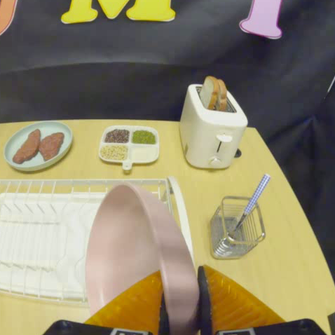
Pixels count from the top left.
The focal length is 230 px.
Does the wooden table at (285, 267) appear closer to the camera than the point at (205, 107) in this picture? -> Yes
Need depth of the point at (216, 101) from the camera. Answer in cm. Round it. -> 52 cm
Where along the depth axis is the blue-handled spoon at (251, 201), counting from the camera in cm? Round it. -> 36 cm
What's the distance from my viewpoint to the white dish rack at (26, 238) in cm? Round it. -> 36 cm
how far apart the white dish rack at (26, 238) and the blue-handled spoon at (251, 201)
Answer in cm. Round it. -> 44 cm
